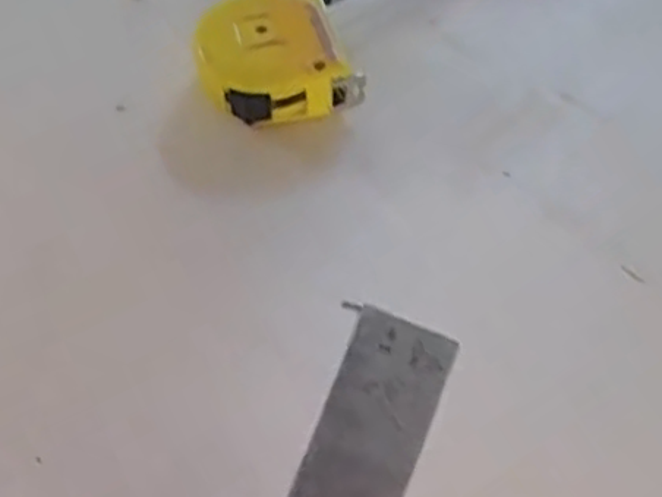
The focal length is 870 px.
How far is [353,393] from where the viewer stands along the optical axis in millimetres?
215

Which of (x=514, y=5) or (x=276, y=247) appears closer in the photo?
(x=276, y=247)

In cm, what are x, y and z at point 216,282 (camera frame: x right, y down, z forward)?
(-4.9, 1.4, 37.2)

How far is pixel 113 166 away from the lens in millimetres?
398

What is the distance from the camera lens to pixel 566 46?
16.80 inches

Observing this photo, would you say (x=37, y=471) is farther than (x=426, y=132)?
No

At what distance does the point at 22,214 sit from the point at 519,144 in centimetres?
22.1

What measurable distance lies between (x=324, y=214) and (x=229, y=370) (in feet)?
0.272

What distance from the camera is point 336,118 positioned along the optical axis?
15.87 inches

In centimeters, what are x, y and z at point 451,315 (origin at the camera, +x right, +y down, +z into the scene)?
(4.9, 2.7, 35.1)

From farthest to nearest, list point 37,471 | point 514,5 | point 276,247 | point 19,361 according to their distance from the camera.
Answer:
point 514,5 → point 276,247 → point 19,361 → point 37,471

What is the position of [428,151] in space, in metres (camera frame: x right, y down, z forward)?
(0.044, -0.044, 0.393)

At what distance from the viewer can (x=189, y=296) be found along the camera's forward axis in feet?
1.206

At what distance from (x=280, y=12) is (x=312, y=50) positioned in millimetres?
26

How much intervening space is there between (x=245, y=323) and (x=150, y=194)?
0.259 feet

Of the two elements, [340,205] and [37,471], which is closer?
[37,471]

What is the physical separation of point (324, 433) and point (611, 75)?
0.280 m

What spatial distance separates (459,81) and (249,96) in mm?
100

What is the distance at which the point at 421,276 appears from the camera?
1.207ft

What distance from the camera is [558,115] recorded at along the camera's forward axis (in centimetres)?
40.3

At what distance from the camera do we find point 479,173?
0.386 metres

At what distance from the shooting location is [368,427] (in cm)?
21.3

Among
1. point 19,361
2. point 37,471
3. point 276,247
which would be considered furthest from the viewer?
point 276,247
